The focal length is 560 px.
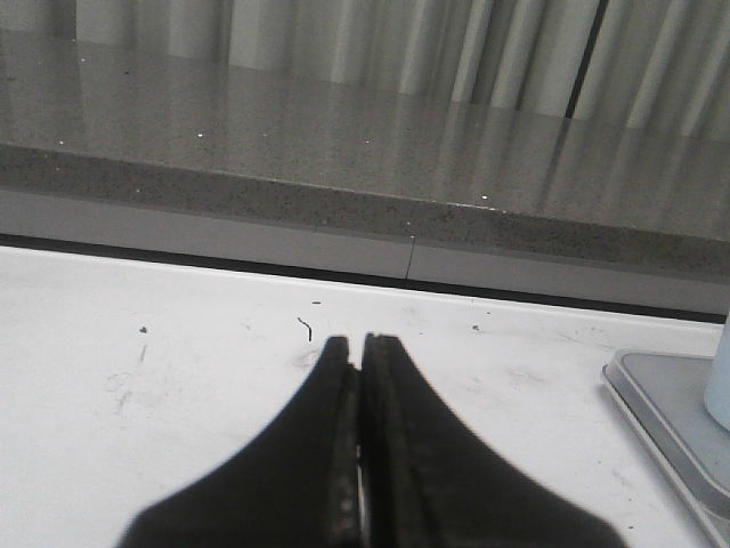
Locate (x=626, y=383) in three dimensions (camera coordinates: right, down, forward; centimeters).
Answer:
(18.7, 9.6, 40.5)

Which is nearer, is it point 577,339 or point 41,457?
point 41,457

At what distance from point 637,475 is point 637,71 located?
97.1 centimetres

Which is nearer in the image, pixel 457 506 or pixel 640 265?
pixel 457 506

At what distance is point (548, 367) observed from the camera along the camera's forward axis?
1.541ft

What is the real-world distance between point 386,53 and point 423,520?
3.650ft

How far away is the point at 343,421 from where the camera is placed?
0.087 m

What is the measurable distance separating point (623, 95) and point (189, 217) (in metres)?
0.966

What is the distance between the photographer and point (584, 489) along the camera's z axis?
34.9 cm

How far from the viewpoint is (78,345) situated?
1.308 feet

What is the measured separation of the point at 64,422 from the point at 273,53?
878mm

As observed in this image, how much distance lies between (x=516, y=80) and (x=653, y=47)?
0.265 meters

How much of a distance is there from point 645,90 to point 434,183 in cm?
76.7

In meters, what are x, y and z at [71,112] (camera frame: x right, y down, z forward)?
(-0.312, -0.144, 0.597)

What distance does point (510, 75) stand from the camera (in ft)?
3.613

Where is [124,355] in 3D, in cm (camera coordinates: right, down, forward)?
(-17.0, 7.5, 39.6)

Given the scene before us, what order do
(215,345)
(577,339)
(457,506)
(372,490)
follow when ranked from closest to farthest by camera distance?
(457,506) < (372,490) < (215,345) < (577,339)

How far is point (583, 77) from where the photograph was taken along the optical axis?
112.0 cm

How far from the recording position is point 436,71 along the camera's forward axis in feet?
3.669

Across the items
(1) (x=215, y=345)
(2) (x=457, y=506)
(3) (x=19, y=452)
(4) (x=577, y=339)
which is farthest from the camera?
(4) (x=577, y=339)

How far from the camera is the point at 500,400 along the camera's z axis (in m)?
0.418

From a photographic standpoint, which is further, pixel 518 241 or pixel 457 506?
pixel 518 241

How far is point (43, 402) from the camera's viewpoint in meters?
0.345
